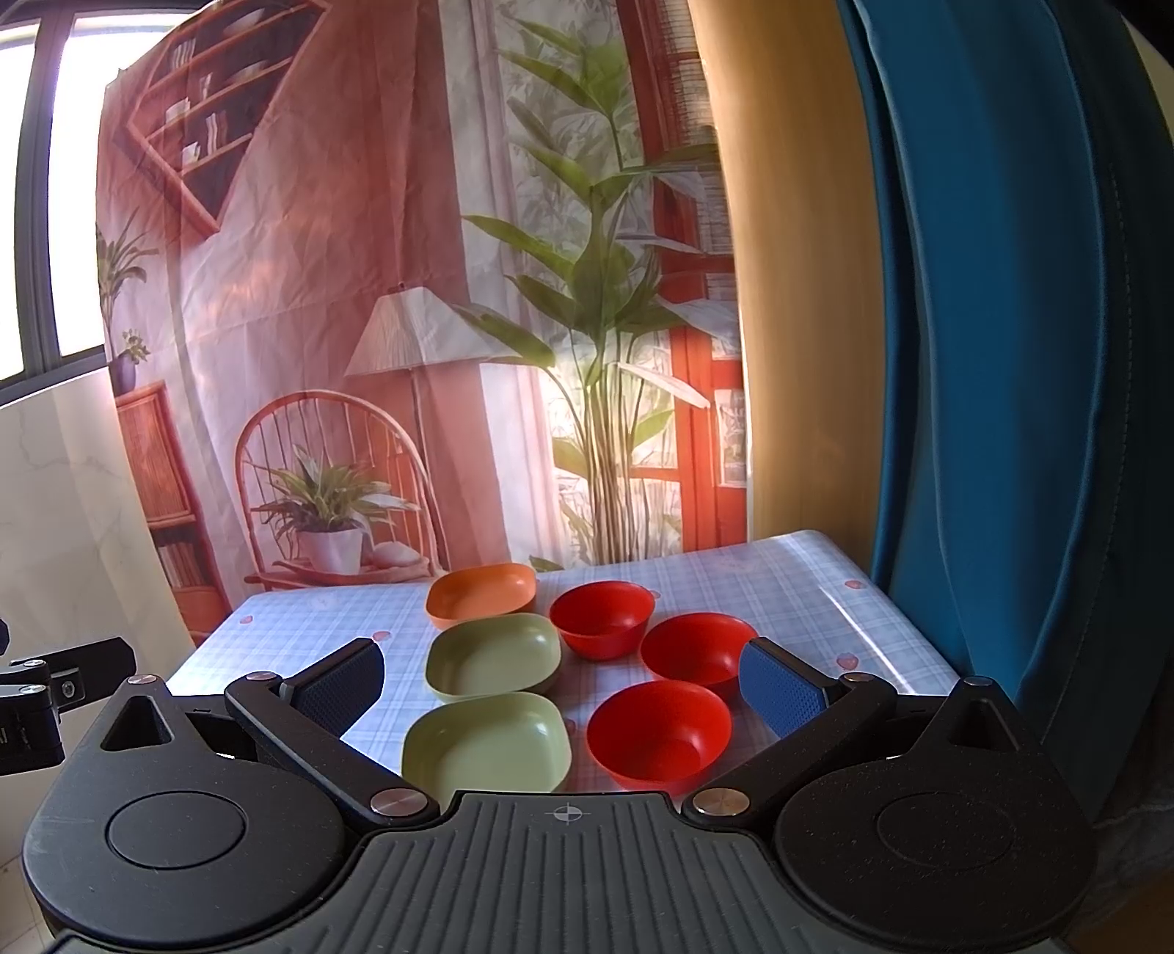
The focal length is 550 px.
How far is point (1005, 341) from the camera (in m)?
0.339
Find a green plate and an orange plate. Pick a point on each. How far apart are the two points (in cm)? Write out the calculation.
Green plate: pixel (491, 743), depth ≈ 47.0 cm
Orange plate: pixel (503, 588), depth ≈ 76.6 cm
Difference in the image plane ≈ 10.7 cm
Depth difference = 76.6 − 47.0 = 29.6 cm
Straight-line distance = √(difference in the image plane² + depth difference²) = √(10.7² + 29.6²) = 31.5 cm
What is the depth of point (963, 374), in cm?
38.4
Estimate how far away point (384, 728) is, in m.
0.512
